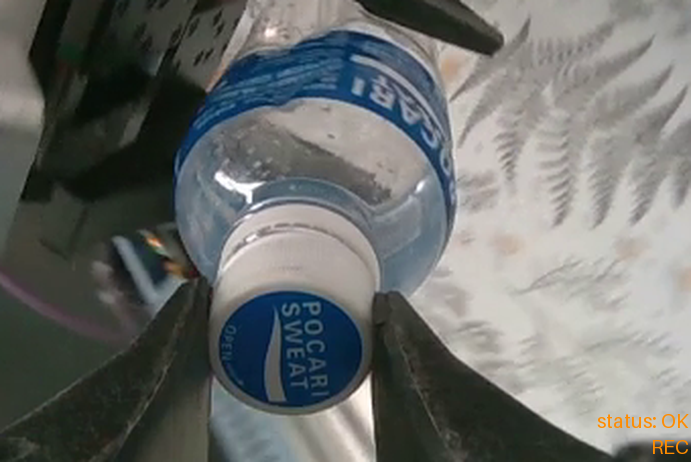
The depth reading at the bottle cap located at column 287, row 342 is 13.0 centimetres.
